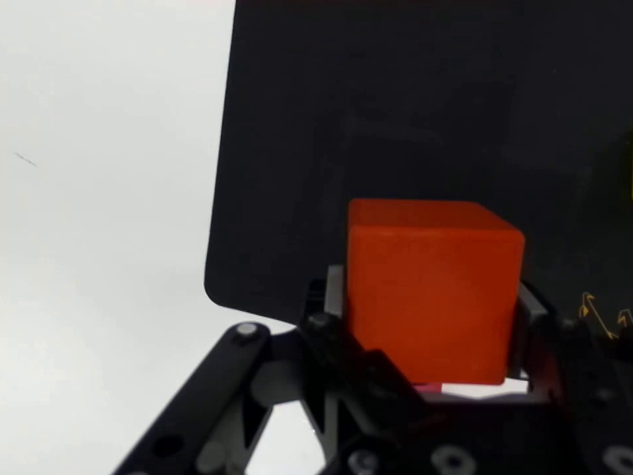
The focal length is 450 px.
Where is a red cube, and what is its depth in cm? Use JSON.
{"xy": [432, 296], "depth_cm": 14.2}
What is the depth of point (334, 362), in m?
0.103
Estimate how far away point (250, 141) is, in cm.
34.3
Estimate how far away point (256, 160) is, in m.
0.347
